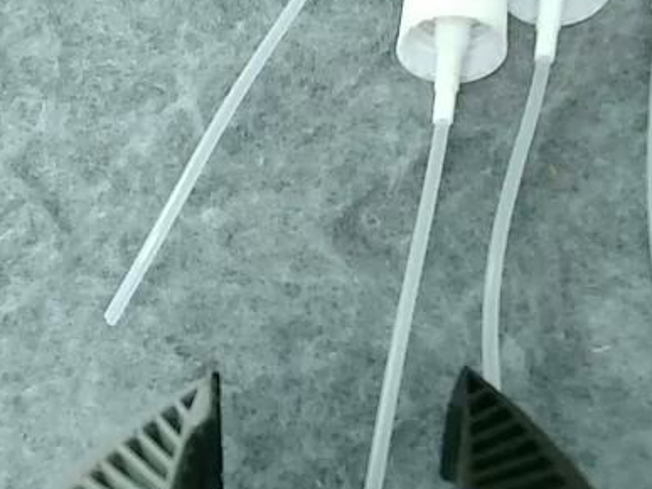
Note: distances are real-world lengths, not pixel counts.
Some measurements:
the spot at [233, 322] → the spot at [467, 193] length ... 61 mm.
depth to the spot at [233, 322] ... 168 mm.
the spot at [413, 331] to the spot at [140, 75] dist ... 91 mm.
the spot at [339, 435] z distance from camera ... 160 mm.
